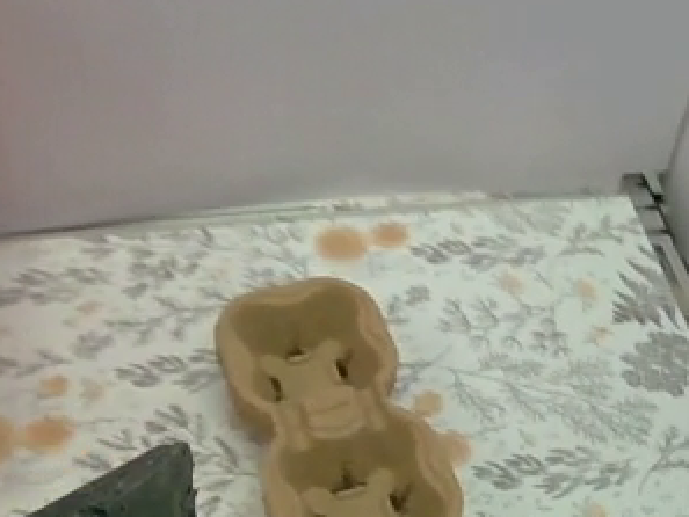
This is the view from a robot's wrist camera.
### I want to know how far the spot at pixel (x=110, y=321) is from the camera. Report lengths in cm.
67.3cm

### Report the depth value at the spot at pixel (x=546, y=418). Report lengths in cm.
61.4cm

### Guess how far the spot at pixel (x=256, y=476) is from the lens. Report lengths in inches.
23.0in

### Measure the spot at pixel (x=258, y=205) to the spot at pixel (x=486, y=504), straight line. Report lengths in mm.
324mm

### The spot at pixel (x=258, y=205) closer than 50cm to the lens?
no

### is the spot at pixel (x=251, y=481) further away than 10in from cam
yes

